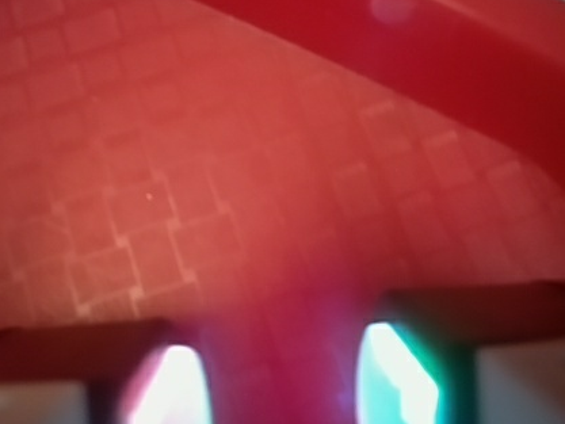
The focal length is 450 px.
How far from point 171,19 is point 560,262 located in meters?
0.081

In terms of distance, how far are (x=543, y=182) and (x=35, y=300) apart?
88 mm

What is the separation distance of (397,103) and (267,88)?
0.076ft

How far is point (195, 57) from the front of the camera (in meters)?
0.077

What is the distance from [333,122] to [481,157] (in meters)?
0.027

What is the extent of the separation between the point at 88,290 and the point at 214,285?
0.064ft

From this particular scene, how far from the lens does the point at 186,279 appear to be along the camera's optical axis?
0.233 ft

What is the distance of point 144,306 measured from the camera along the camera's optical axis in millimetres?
70

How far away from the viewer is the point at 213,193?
0.241 ft

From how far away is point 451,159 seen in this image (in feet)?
0.254

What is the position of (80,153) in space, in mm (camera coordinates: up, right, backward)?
(10, -33, -73)

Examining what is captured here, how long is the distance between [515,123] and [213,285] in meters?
0.057

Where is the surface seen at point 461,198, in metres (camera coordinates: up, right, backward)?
(0.002, 0.031, -0.076)

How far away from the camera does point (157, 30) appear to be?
77mm

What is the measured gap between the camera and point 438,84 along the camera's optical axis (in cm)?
7.4

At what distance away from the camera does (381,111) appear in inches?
3.07

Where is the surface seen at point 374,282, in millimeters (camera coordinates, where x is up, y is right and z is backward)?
(-11, 15, -73)

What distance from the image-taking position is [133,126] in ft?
0.243
